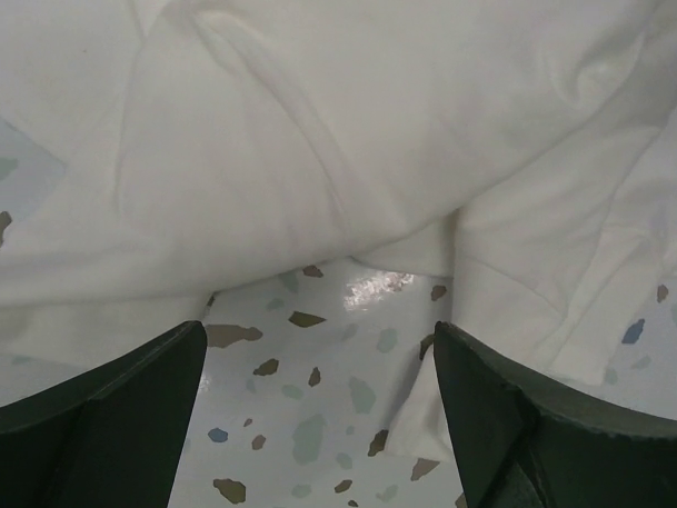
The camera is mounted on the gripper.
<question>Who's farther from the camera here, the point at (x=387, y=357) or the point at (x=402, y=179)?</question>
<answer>the point at (x=387, y=357)</answer>
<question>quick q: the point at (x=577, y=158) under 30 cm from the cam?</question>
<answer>yep</answer>
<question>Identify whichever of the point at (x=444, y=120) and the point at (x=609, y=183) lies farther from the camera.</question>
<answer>the point at (x=609, y=183)</answer>
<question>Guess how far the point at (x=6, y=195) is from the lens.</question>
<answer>18.8 cm</answer>
